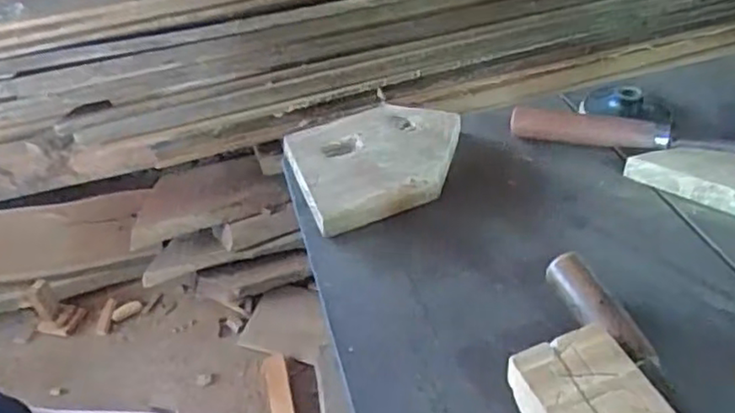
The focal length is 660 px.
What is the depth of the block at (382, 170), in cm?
65.9
